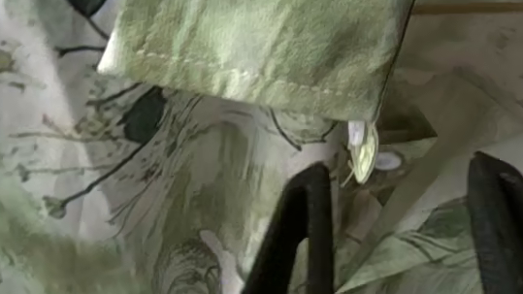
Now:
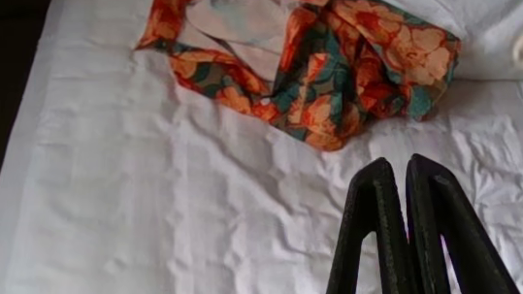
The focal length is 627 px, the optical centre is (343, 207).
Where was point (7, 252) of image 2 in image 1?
out of view
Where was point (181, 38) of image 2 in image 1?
out of view
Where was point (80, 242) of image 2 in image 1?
out of view
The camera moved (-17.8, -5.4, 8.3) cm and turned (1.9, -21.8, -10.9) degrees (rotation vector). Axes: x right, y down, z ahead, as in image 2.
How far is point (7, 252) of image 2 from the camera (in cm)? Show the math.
Same point in image 1: out of view, so can't triangulate
Estimated depth ~ 69.4 cm
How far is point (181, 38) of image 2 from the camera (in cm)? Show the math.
Same point in image 1: out of view, so can't triangulate
Estimated depth ~ 89.7 cm
